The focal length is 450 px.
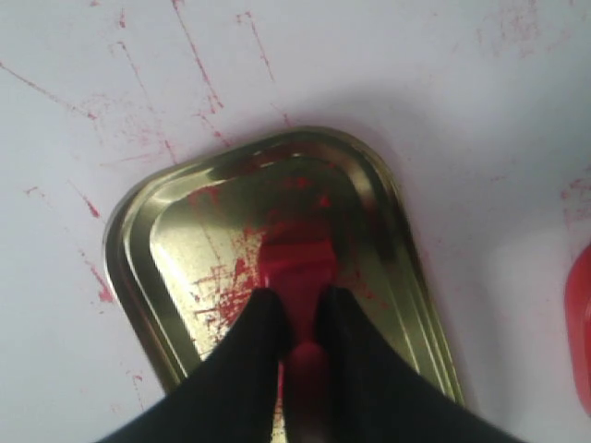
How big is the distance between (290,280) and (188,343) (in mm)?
52

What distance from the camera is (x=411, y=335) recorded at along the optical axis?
5.68 inches

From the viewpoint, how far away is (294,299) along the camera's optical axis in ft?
0.362

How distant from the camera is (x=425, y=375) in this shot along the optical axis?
0.148 meters

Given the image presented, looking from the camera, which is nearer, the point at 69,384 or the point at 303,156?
the point at 303,156

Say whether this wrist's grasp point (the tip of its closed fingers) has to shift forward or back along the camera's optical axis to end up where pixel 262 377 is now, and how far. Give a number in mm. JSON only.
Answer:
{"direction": "back", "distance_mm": 39}

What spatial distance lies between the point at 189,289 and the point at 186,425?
0.079 meters

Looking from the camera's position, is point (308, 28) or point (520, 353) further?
point (520, 353)

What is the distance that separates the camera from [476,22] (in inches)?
4.80

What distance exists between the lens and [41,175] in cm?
13.2

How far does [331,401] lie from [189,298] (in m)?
0.060

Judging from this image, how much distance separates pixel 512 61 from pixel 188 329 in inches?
4.81

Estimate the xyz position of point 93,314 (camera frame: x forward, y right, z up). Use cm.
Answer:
(14.4, -6.3, -3.6)

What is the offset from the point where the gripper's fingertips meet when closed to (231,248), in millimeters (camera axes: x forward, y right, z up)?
(17, -20, 17)

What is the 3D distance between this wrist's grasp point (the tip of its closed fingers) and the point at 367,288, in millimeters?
30

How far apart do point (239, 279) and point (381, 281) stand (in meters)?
0.044

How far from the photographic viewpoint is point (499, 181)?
0.133 m

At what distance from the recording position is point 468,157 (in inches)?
5.17

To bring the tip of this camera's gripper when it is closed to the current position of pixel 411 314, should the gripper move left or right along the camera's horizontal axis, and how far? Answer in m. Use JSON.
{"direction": "right", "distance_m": 0.035}

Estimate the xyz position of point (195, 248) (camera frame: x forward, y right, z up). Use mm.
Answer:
(136, -29, -14)

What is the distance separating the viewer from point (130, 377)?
0.150 m

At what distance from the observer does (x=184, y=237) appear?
135 mm

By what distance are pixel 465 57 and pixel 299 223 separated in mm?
65

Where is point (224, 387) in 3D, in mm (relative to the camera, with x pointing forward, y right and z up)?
(73, -11, -30)
